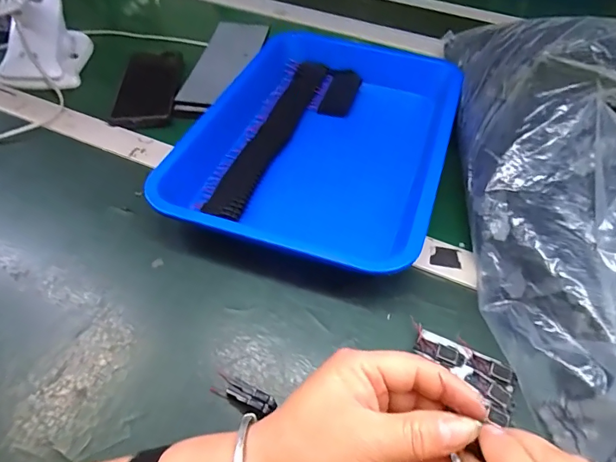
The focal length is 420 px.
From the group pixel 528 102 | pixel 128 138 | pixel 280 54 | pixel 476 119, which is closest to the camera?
pixel 528 102

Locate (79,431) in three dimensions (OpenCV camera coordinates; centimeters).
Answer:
(-16.6, 14.6, 31.9)

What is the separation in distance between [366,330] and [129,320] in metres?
0.203

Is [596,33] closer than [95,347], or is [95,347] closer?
[95,347]

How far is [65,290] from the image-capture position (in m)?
0.393

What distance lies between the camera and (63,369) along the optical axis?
13.64 inches

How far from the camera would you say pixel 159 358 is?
0.347 metres

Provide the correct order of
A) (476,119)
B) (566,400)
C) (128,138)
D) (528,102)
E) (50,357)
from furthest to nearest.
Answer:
(128,138) > (476,119) > (528,102) > (50,357) > (566,400)

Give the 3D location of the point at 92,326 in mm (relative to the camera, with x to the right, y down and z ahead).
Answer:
(-181, 81, 367)

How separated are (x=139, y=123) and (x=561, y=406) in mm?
532

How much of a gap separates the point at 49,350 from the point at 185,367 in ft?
0.375

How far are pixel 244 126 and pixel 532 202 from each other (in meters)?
0.334

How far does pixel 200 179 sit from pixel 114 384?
21.7 centimetres

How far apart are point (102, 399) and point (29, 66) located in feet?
1.579

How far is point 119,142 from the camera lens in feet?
1.676

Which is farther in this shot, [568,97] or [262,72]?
[262,72]

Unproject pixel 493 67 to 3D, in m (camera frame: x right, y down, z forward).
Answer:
(0.210, -0.185, 0.470)

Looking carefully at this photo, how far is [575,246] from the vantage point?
318mm

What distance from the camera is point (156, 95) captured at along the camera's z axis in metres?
0.569

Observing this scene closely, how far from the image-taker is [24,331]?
36.8 cm

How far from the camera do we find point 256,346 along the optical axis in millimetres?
348

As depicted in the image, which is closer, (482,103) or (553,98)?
(553,98)

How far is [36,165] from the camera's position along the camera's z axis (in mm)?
494
